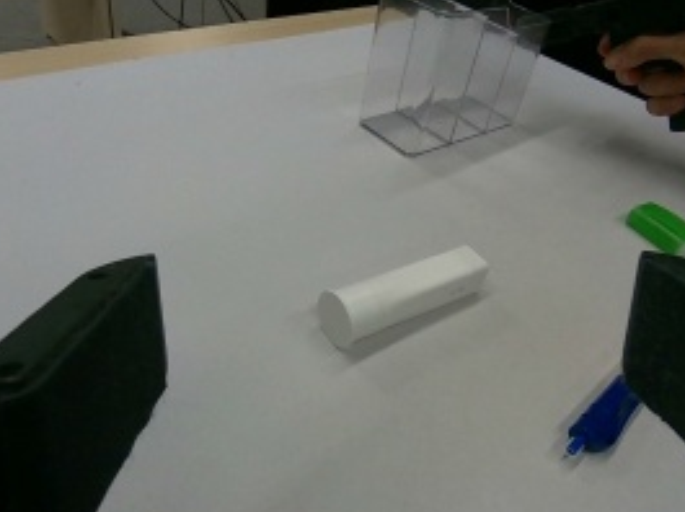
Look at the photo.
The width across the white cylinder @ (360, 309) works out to 0.023 m.
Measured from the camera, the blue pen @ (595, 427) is 0.229 m away.
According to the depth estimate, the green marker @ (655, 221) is 0.354 m from the camera.
